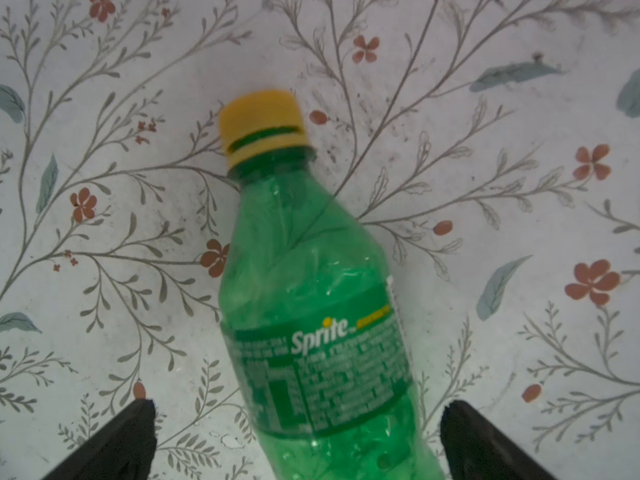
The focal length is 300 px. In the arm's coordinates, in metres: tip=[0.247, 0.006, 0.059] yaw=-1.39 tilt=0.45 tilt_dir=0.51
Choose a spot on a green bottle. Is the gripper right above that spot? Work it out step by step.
Green bottle: pixel (311, 323)
Where the gripper would land: (302, 418)
Offset right in the image ≈ 0.002 m
Offset up in the image ≈ 0.029 m
Image right, in the arm's axes = (cos(yaw), sin(yaw)) = (cos(-1.39), sin(-1.39)) = (0.180, -0.984)
Image up, in the arm's axes = (-sin(yaw), cos(yaw)) = (0.984, 0.180)
Move = offset right · image right + offset up · image up = 0.002 · (0.180, -0.984) + 0.029 · (0.984, 0.180) = (0.029, 0.003) m
Goal = tip + move = (0.247, 0.006) + (0.029, 0.003) = (0.276, 0.009) m
Distance to move = √(0.029² + 0.003²) = 0.029 m
Lined up (within 0.02 m)? 0.029 ≥ 0.02, so no
